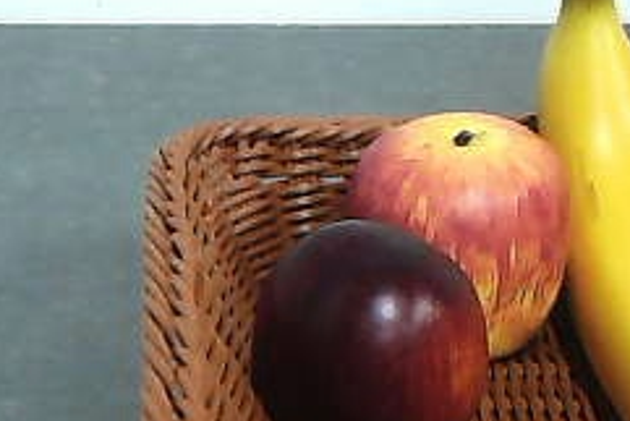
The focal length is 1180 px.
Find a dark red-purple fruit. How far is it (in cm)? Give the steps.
Pixel: (372, 362)
Edges: (260, 293), (477, 402)
Size in the image = sqrt((477 - 260)^2 + (402 - 293)^2) = 243 px
Actual size ≈ 6.4 cm
Distance = focal length * actual size / size in the image = 1180 * 6.4 / 243 = 31.1 cm
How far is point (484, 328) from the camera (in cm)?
31.4
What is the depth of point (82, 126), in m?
0.559
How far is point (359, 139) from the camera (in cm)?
40.5
